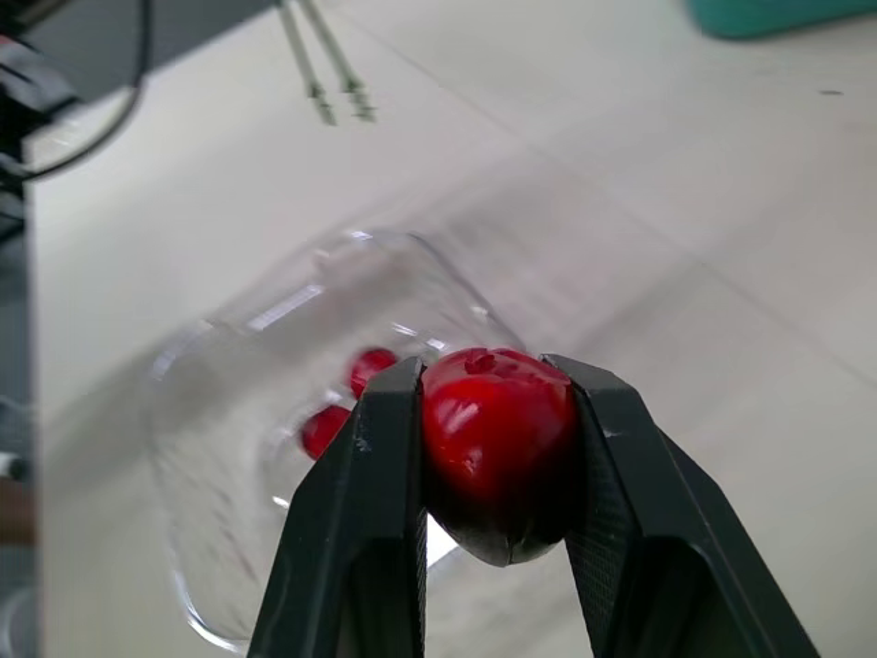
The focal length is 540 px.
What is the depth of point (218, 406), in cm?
31.5
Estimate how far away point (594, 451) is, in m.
0.07
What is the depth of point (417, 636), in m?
0.06
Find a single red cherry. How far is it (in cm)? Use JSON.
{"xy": [493, 444], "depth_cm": 7.0}
